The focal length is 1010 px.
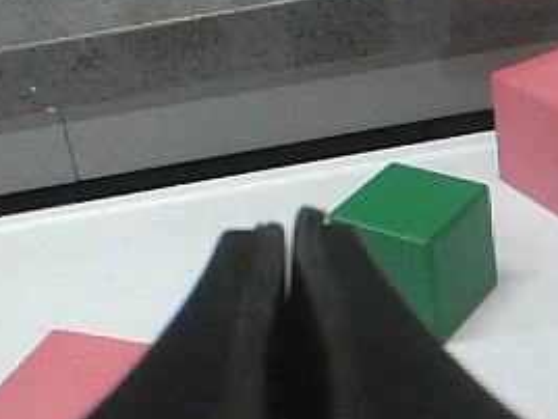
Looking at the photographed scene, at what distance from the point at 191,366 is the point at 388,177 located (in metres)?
0.36

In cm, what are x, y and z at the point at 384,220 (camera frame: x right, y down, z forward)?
(4.3, 0.4, 41.5)

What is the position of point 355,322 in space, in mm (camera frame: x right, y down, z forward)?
(7, 10, 97)

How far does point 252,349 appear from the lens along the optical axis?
9.3cm

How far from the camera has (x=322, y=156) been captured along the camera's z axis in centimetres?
57.9

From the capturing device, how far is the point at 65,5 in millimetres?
571

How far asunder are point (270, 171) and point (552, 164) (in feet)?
0.53

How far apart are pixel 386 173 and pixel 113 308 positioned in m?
0.14

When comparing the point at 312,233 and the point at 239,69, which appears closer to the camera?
the point at 312,233

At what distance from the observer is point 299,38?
0.53 metres

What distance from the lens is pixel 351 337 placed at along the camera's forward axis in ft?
0.31

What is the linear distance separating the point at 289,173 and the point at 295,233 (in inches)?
17.32

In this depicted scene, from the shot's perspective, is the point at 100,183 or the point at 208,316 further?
the point at 100,183

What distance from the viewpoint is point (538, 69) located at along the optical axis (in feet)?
1.60

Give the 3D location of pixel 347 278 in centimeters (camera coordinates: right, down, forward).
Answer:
(0.7, 0.7, 10.8)

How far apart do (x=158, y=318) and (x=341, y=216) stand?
0.10m

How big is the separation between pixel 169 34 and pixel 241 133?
77 millimetres

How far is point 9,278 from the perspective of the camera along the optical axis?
20.39 inches

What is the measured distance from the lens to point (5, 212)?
58.4 centimetres

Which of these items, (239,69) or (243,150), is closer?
(239,69)

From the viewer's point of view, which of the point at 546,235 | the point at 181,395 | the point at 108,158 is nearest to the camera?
the point at 181,395

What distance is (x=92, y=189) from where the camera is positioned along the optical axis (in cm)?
58.0

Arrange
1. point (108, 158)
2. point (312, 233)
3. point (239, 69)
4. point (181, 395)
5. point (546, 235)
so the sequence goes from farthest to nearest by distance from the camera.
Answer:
1. point (108, 158)
2. point (239, 69)
3. point (546, 235)
4. point (312, 233)
5. point (181, 395)
